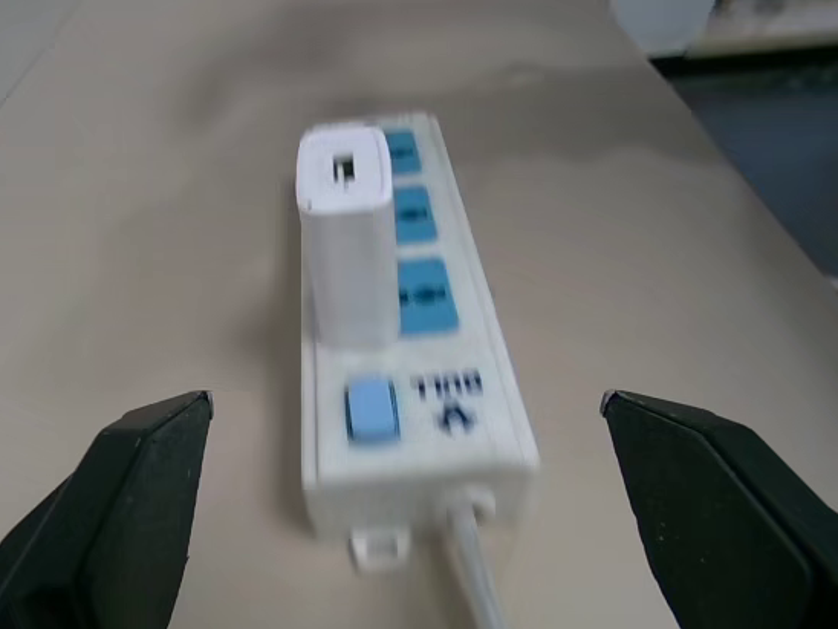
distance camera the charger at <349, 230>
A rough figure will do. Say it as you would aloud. Thirteen centimetres
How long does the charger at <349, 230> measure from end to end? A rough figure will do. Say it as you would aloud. Six centimetres
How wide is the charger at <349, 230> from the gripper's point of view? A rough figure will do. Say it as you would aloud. Two centimetres
